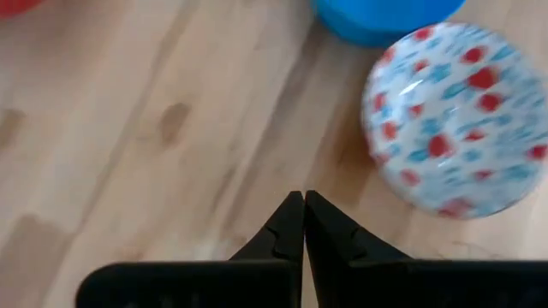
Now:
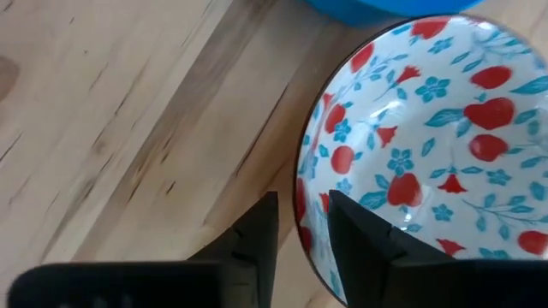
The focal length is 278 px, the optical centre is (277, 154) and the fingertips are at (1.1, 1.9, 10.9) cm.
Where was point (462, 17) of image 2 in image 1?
[443, 23]
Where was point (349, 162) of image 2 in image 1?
[396, 131]
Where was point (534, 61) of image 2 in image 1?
[496, 38]
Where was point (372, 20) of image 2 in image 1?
[385, 40]
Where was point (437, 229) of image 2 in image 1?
[471, 166]
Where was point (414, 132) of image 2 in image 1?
[436, 104]
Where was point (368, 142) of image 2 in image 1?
[407, 116]
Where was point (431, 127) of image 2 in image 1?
[447, 98]
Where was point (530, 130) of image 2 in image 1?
[510, 82]
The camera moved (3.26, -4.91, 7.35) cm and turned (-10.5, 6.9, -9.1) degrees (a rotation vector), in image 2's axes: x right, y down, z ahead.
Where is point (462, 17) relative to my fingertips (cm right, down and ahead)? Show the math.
Same point in image 1: (443, 23)
Lens distortion: small
With the camera's turn undone = (443, 23) rotated by (10.5, -6.9, 9.1) degrees = (437, -6)
Parallax in x = 437 - 462 = -25 px
Pixels from centre = 437 - 277 = 160 px
Depth = (focal length * move right - pixels from centre * move ahead) / parallax = (278 * 3.26 - 160 * 7.35) / (-25) = (906.28 - 1176) / (-25) = -269.72 / (-25) = 10.8 cm
Right of the camera = (x - centre x) * depth / focal length = (462 - 277) * 10.8 / 278 = 7.2 cm
Down from the camera = (y - centre y) * depth / focal length = (17 - 154) * 10.8 / 278 = -5.3 cm
From the fingertips = (right, down, depth) - fingertips = (7.2, -5.3, 10.8) - (1.1, 1.9, 10.9) = (6.1, -7.2, -0.1) cm
Between the fingers? no
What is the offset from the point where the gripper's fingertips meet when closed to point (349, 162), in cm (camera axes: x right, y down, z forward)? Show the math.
Same point in image 1: (396, 131)
Lens distortion: small
With the camera's turn undone = (396, 131) rotated by (10.5, -6.9, 9.1) degrees = (367, 97)
Parallax in y = 97 - 162 = -65 px
Pixels from centre = 97 - 154 = -57 px
Depth = (focal length * move down - pixels from centre * move ahead) / parallax = (278 * (-4.91) - (-57) * 7.35) / (-65) = (-1364.98 - (-418.95)) / (-65) = -946.03 / (-65) = 14.6 cm
Right of the camera = (x - centre x) * depth / focal length = (349 - 277) * 14.6 / 278 = 3.8 cm
Down from the camera = (y - centre y) * depth / focal length = (162 - 154) * 14.6 / 278 = 0.4 cm
From the fingertips = (right, down, depth) - fingertips = (3.8, 0.4, 14.6) - (1.1, 1.9, 10.9) = (2.7, -1.5, 3.7) cm
Between the fingers? no
